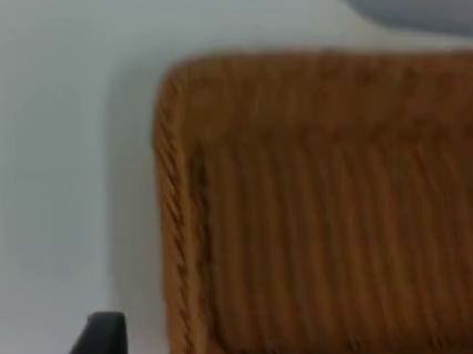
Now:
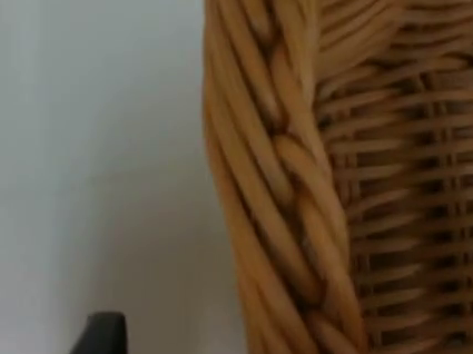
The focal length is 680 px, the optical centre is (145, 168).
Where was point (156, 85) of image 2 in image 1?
[115, 126]
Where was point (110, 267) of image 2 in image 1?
[93, 191]
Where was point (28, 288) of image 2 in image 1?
[61, 195]
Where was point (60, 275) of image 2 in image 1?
[74, 191]
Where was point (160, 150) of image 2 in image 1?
[115, 150]
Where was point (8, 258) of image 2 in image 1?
[54, 184]
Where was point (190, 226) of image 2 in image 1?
[125, 179]
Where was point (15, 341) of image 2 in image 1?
[55, 213]
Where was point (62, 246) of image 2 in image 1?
[75, 181]
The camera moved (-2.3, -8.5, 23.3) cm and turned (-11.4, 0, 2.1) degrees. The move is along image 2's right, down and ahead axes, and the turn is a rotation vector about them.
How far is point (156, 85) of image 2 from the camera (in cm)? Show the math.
Same point in image 1: (115, 126)
Lens distortion: small
Corrected for the turn = (115, 126) rotated by (11.4, 0, -2.1) degrees = (110, -12)
Parallax in y = -12 - 85 = -97 px
Pixels from centre = -12 - 168 = -180 px
Depth = (focal length * move down - pixels from centre * move ahead) / parallax = (680 * (-8.5) - (-180) * 23.3) / (-97) = (-5780 - (-4194)) / (-97) = -1586 / (-97) = 16.4 cm
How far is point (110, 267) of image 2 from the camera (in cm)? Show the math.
Same point in image 1: (93, 191)
Lens distortion: small
Corrected for the turn = (93, 191) rotated by (11.4, 0, -2.1) degrees = (91, 57)
Parallax in y = 57 - 267 = -210 px
Pixels from centre = 57 - 168 = -111 px
Depth = (focal length * move down - pixels from centre * move ahead) / parallax = (680 * (-8.5) - (-111) * 23.3) / (-210) = (-5780 - (-2586.3)) / (-210) = -3193.7 / (-210) = 15.2 cm
